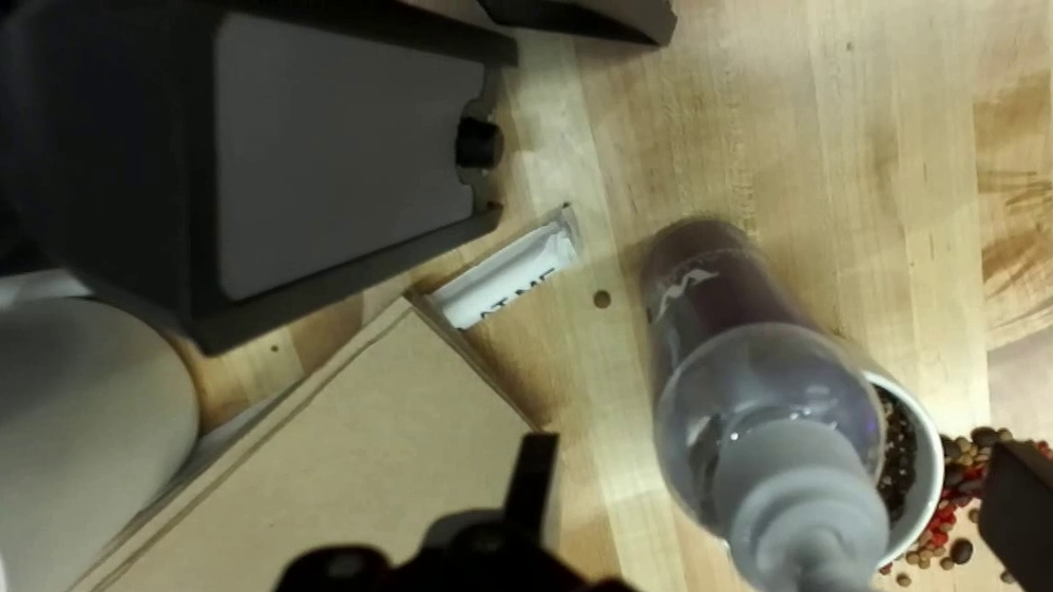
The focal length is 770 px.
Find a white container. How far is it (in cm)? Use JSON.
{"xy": [61, 423], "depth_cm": 23.2}
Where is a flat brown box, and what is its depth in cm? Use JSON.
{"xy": [304, 518], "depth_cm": 29.6}
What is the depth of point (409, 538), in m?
0.301
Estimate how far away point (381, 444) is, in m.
0.285
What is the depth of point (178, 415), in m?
0.291
